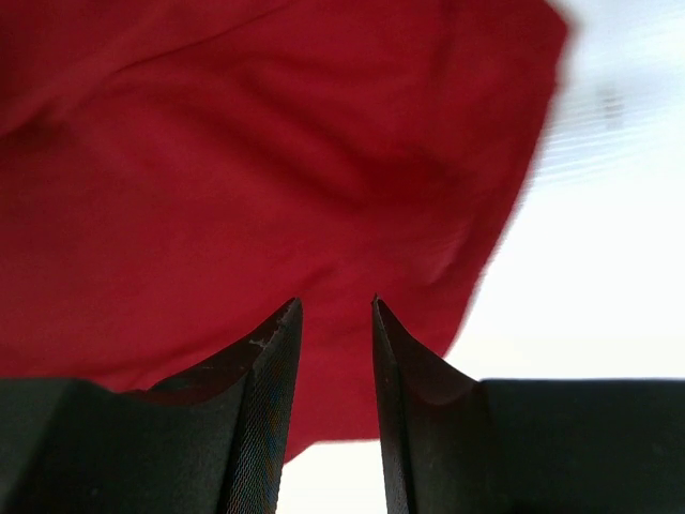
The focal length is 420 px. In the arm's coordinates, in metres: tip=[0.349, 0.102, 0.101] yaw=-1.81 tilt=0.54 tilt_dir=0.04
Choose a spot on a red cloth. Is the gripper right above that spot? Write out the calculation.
Red cloth: pixel (215, 160)
Spot straight below the gripper: (367, 238)
Error right in the picture: about -0.080 m
Error up in the picture: about 0.039 m
Picture right, in the arm's axes = (cos(yaw), sin(yaw)) = (cos(-1.81), sin(-1.81)) = (-0.237, -0.972)
Picture up, in the arm's axes = (-sin(yaw), cos(yaw)) = (0.972, -0.237)
Move = error right * picture right + error up * picture up = -0.080 * (-0.237, -0.972) + 0.039 * (0.972, -0.237) = (0.057, 0.069) m
New position = tip + move = (0.349, 0.102) + (0.057, 0.069) = (0.406, 0.171) m
Distance to move = sqrt(0.057^2 + 0.069^2) = 0.089 m
Lined up (within 0.02 m)? 0.089 >= 0.02, so no
